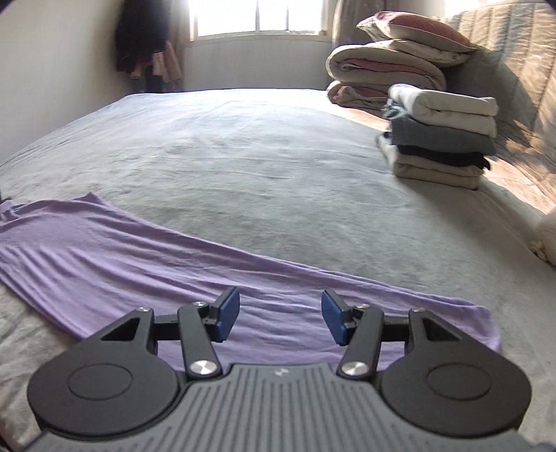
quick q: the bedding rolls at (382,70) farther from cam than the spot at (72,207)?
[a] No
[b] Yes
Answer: b
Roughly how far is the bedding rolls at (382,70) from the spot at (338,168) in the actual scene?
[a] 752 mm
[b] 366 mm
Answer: a
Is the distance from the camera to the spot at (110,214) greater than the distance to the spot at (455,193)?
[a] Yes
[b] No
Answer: b
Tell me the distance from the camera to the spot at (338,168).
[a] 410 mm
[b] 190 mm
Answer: a
